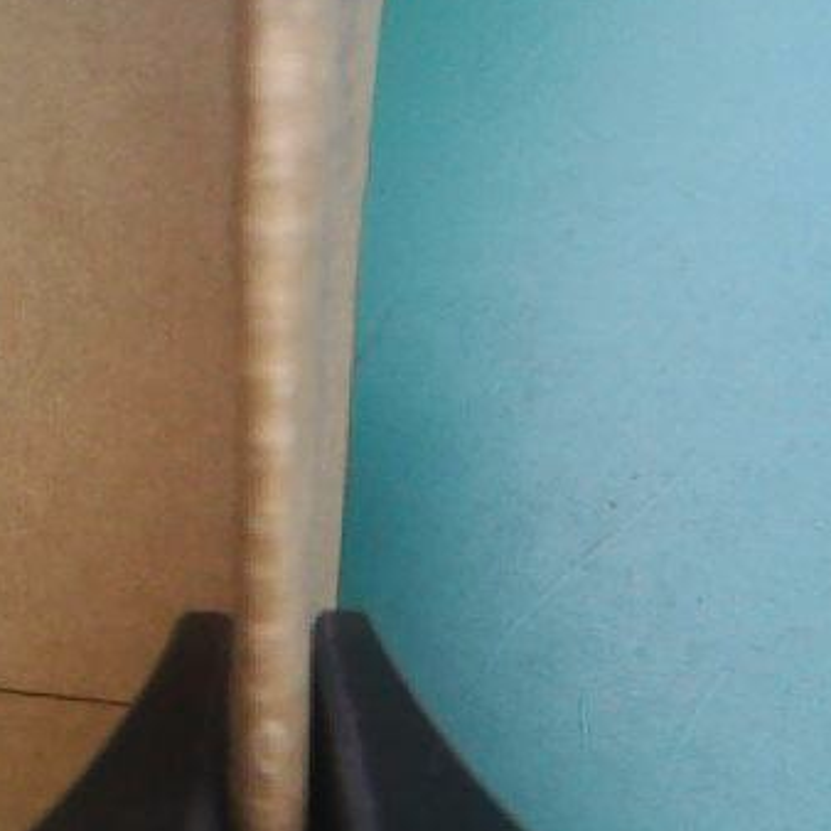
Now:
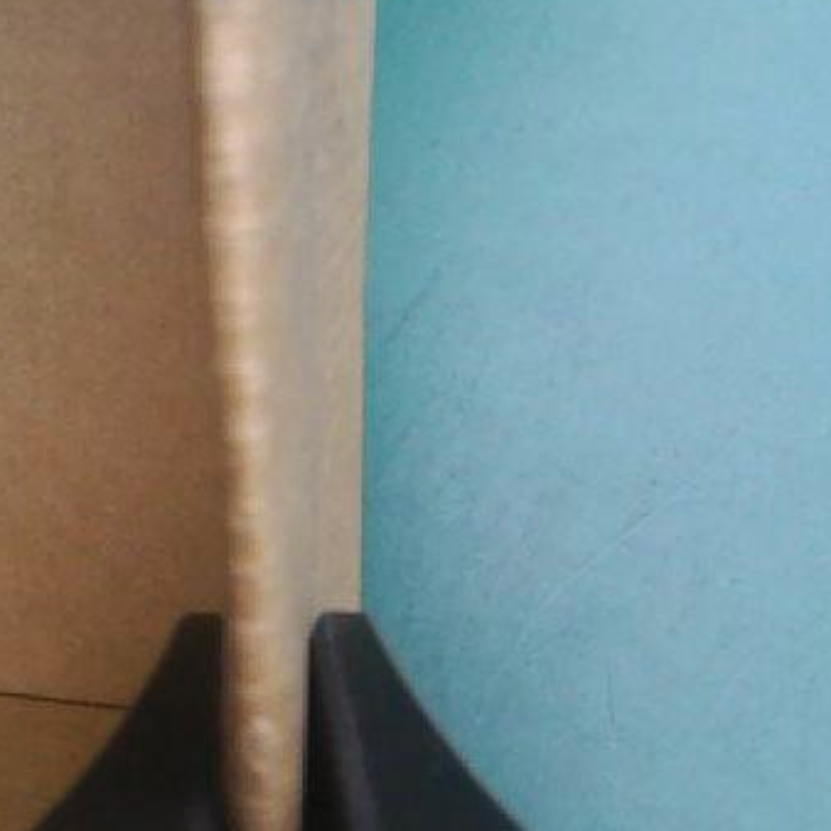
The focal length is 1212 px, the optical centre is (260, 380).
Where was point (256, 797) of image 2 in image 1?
moved
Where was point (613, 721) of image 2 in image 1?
[587, 745]
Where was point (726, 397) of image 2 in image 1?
[682, 417]
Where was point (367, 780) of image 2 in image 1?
on the gripper
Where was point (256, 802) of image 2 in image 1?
moved
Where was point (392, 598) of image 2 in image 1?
hidden
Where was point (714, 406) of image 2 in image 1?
[671, 427]
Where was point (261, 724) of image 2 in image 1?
moved
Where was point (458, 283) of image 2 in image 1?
[415, 323]
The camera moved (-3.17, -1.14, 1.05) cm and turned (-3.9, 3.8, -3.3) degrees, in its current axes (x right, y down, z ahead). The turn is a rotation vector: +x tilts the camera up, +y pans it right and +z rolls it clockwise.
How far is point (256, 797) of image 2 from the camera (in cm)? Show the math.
In image 1: it moved, so can't triangulate
Depth ≈ 9.5 cm
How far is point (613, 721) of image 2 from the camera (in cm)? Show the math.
In image 1: (587, 745)
Lens distortion: small
With the camera's turn undone = (587, 745) rotated by (3.9, -3.8, 3.3) degrees = (479, 667)
Disparity in x = 479 - 613 = -134 px
Pixels from centre = 479 - 260 = 219 px
Depth = (focal length * move right - pixels from centre * move ahead) / disparity = (1212 * (-3.17) - 219 * 1.05) / (-134) = (-3842.04 - 229.95) / (-134) = -4071.99 / (-134) = 30.4 cm
